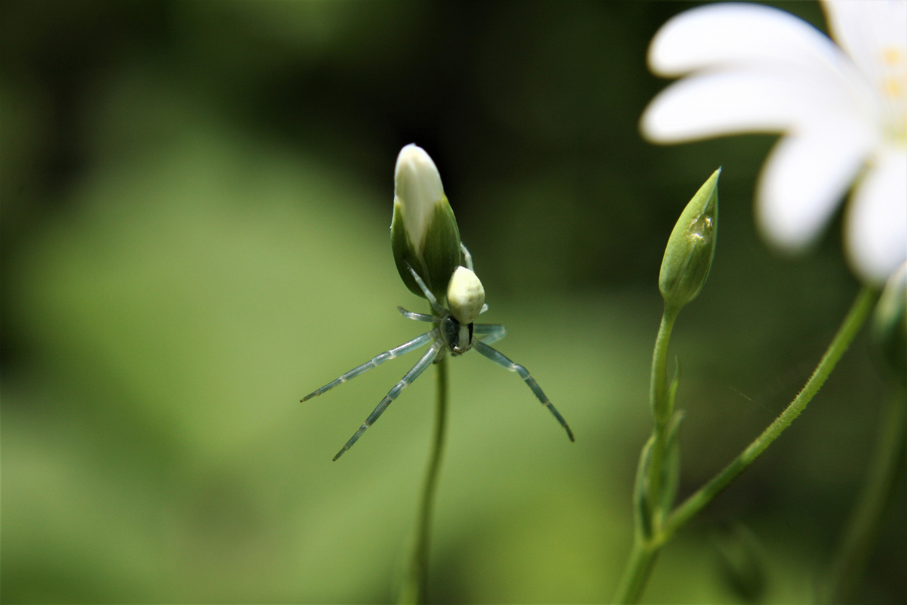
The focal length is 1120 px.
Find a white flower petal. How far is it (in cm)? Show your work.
Location: (742, 103)
Edge pixels: (642, 116), (849, 94)
Apparent size = sqrt((849 - 642)^2 + (116 - 94)^2) = 208 px
Physical size ≈ 1.0 cm
Depth = focal length * physical size / apparent size = 1120 * 1.0 / 208 = 5.4 cm
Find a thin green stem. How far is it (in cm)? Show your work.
Location: (782, 419)
Edge pixels: (662, 543), (876, 292)
Apparent size = sqrt((876 - 662)^2 + (543 - 292)^2) = 330 px
Physical size ≈ 1.7 cm
Depth = focal length * physical size / apparent size = 1120 * 1.7 / 330 = 5.8 cm
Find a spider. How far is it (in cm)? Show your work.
Location: (441, 344)
Edge pixels: (302, 398), (506, 333)
Apparent size = sqrt((506 - 302)^2 + (398 - 333)^2) = 214 px
Physical size ≈ 1.2 cm
Depth = focal length * physical size / apparent size = 1120 * 1.2 / 214 = 6.3 cm
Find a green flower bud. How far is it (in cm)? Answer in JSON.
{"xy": [422, 223], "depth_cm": 6.0}
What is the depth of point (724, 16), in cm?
6.1
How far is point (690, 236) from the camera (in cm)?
5.9
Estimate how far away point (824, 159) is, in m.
0.053
